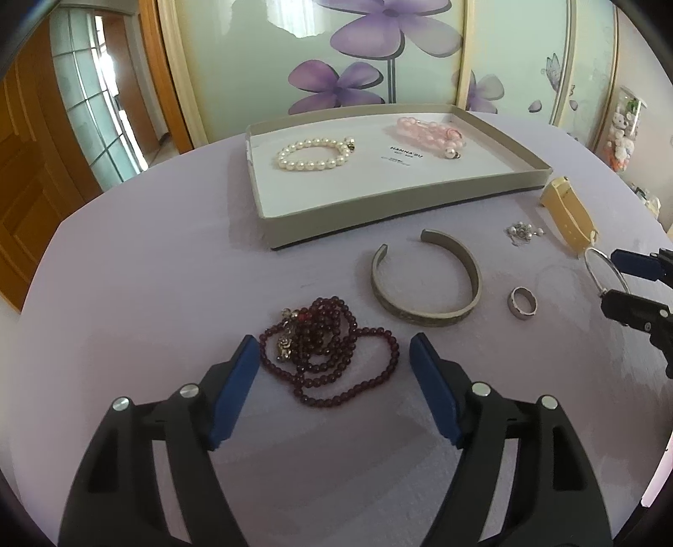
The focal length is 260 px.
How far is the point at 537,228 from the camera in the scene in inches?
6.74

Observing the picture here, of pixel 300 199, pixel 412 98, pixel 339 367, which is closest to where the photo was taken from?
pixel 339 367

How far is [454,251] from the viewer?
0.510ft

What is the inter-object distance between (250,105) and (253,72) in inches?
3.74

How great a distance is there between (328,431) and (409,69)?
2.735 feet

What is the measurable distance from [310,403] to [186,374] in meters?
0.070

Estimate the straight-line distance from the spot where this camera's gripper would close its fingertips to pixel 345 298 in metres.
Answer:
0.024

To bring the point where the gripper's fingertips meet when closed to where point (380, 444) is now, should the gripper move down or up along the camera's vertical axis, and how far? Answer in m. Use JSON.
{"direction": "down", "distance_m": 0.039}

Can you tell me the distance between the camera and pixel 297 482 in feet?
0.277

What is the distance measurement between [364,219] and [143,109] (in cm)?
352.6

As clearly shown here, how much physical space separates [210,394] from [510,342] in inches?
5.74

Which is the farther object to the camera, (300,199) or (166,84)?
(166,84)

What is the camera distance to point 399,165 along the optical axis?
0.728 feet

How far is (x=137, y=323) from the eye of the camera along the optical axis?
0.134 meters

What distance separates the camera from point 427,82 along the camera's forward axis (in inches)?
23.36

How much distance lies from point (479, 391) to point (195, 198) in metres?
0.255

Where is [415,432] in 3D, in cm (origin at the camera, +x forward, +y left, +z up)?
(9.6, -3.6, -7.1)

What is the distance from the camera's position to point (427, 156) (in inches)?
9.24

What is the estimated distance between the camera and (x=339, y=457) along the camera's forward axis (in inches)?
3.60

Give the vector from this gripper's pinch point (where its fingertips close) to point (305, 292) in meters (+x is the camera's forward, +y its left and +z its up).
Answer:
(0.014, 0.017, 0.025)

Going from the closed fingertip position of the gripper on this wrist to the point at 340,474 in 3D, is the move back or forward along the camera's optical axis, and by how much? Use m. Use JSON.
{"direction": "back", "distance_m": 0.044}

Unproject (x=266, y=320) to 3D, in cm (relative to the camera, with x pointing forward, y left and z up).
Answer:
(13.4, 3.7, -2.5)

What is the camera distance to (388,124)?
28.5cm

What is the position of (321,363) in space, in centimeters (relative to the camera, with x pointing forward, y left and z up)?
(11.6, 0.7, -4.2)

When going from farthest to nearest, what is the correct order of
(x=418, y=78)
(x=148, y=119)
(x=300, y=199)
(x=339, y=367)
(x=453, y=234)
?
(x=148, y=119) → (x=418, y=78) → (x=300, y=199) → (x=453, y=234) → (x=339, y=367)

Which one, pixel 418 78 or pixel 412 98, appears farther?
pixel 412 98
